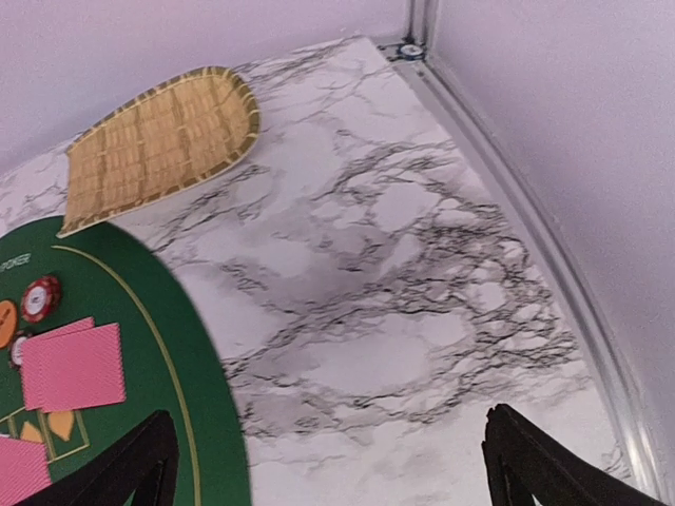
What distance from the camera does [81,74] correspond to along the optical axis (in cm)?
32.4

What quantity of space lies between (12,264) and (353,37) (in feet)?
1.57

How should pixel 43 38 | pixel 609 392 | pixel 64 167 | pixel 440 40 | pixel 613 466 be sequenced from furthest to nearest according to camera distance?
pixel 440 40 > pixel 64 167 > pixel 43 38 > pixel 609 392 > pixel 613 466

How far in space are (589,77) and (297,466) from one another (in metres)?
0.35

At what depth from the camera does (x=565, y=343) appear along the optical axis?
0.729 ft

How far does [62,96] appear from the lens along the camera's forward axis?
1.098 ft

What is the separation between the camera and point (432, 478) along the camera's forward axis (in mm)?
192

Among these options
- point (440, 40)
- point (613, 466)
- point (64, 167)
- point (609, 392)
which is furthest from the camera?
point (440, 40)

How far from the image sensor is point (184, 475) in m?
0.20

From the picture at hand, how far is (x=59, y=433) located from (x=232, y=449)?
0.505ft

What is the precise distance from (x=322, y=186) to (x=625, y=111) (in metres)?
0.25

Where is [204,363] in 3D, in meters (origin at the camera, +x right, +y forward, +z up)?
(-0.087, 0.235, -0.079)

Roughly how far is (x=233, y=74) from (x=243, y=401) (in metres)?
0.30

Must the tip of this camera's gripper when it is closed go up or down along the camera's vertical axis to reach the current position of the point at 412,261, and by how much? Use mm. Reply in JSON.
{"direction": "up", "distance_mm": 43}

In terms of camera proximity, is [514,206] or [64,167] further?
[64,167]

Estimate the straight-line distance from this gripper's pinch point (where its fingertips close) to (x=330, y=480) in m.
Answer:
0.14

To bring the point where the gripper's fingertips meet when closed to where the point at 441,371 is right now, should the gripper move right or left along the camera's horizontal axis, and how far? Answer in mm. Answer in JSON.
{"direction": "right", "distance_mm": 73}

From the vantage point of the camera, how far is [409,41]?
413 millimetres

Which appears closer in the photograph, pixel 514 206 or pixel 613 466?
pixel 613 466

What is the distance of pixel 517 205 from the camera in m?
0.30

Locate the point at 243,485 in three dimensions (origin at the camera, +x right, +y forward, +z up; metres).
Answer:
(-0.055, 0.196, -0.151)

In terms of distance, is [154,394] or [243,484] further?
[154,394]

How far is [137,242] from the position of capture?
11.23 inches

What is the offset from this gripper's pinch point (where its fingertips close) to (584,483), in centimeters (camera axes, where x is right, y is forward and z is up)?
(5.1, -4.4, 0.5)

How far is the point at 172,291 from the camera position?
262 mm

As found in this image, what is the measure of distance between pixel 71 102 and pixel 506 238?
49.9 centimetres

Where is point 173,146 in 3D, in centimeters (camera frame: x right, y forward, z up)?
(-15.3, 32.7, 10.3)
